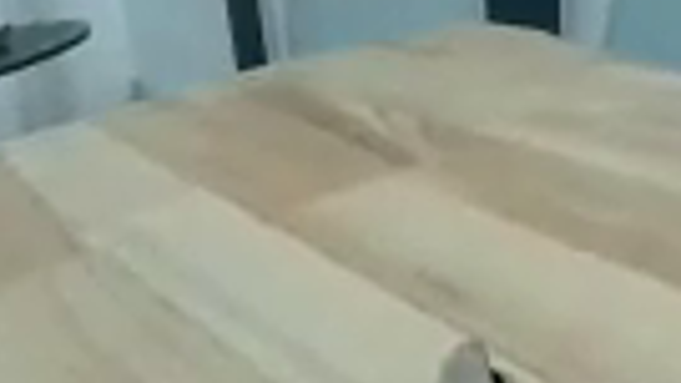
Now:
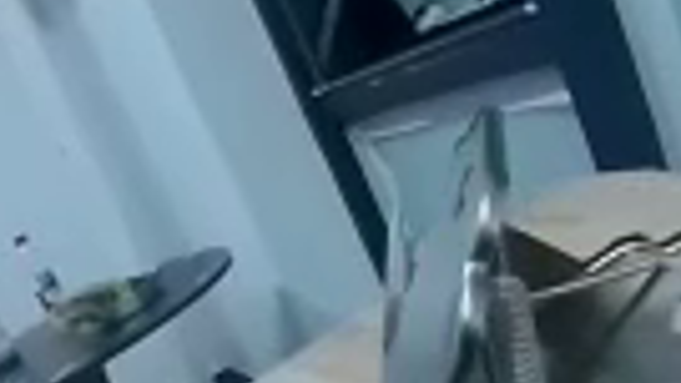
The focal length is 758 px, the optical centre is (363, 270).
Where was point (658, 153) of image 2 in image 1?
[554, 20]
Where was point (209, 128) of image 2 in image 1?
out of view
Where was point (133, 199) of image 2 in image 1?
out of view
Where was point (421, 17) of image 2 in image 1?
out of view
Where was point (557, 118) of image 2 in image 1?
out of view
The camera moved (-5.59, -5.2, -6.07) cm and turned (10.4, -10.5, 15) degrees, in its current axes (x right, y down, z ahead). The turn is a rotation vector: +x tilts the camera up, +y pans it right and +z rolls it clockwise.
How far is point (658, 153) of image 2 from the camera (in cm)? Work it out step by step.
Same point in image 1: (554, 20)
Lens distortion: too large to triangulate
Depth by eye ≈ 117.1 cm
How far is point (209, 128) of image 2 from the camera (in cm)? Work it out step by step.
Same point in image 1: out of view, so can't triangulate
Depth by eye ≈ 183.6 cm
